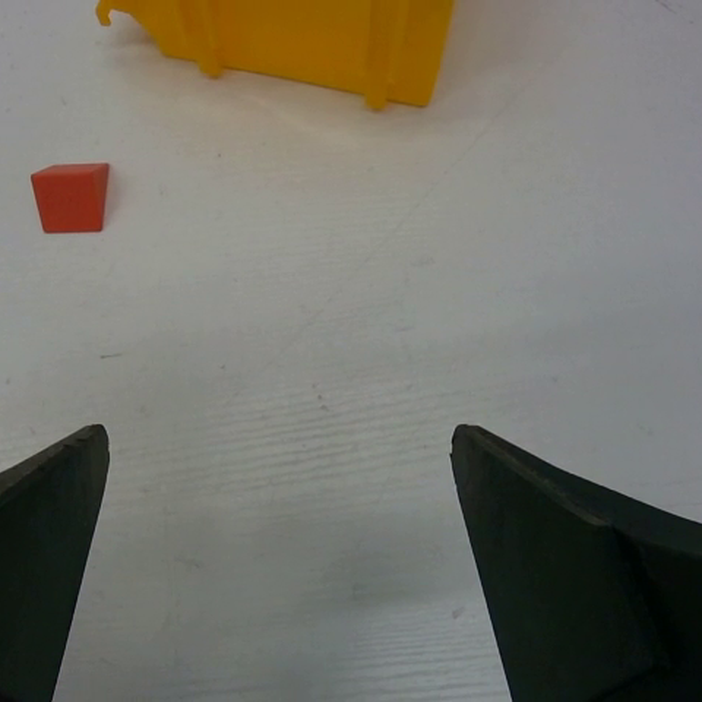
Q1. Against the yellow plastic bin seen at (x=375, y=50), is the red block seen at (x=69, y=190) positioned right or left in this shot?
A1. Left

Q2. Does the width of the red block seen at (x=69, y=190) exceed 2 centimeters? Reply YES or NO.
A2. YES

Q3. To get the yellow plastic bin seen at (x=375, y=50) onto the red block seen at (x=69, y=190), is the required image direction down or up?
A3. Down

